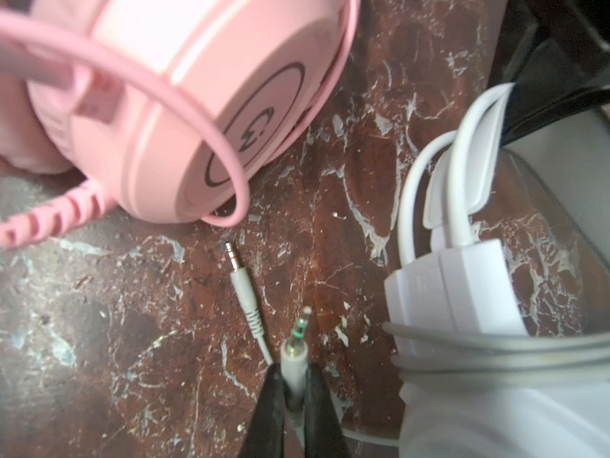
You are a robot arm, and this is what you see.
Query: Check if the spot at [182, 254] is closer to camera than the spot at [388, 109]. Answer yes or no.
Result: yes
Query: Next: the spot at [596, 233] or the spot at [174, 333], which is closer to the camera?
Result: the spot at [174, 333]
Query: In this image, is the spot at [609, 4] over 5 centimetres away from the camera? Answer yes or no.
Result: yes
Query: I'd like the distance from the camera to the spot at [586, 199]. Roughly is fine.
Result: about 16 centimetres
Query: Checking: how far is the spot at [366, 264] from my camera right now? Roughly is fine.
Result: about 17 centimetres
